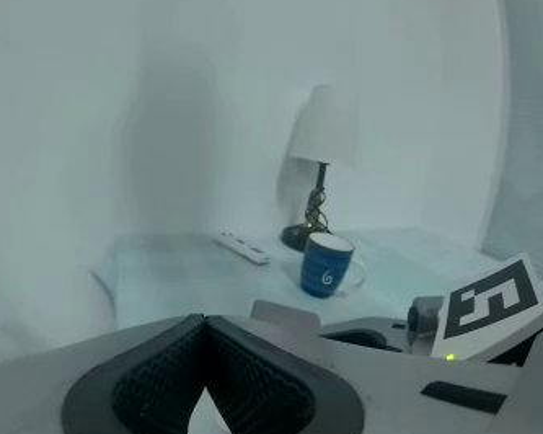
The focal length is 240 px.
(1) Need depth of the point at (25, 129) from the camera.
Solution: 11.2 in
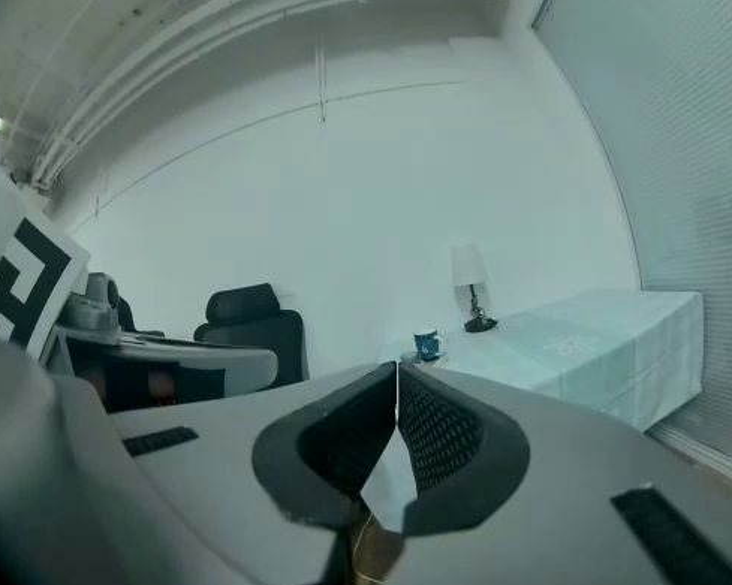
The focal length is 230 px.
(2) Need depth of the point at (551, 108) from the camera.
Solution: 30.0 in
